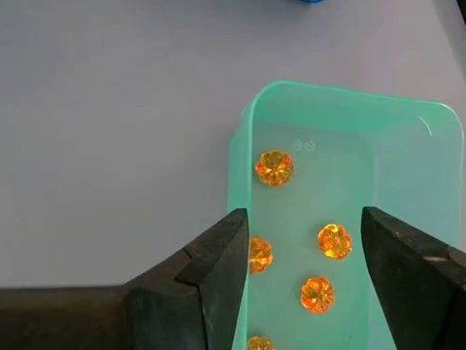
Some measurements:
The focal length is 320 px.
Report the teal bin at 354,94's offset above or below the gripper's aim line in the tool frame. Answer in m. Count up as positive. 0.038
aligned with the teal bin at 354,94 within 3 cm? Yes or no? No.
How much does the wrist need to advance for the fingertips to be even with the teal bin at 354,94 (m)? 0.063
